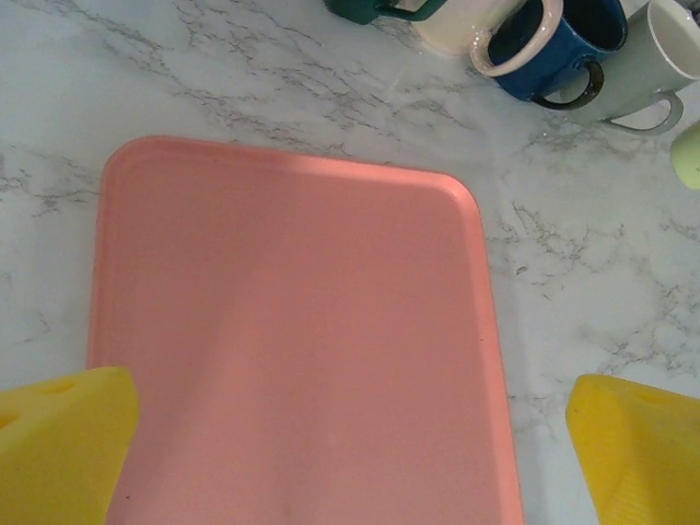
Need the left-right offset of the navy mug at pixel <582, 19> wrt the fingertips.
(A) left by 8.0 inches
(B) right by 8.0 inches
(B) right by 8.0 inches
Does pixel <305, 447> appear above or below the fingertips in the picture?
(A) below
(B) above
(A) below
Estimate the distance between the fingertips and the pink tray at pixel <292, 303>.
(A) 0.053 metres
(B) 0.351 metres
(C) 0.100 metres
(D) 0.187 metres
(D) 0.187 metres
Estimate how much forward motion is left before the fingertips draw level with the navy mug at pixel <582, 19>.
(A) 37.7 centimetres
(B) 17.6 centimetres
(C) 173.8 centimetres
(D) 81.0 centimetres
(A) 37.7 centimetres
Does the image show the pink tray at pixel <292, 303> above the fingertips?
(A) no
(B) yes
(B) yes
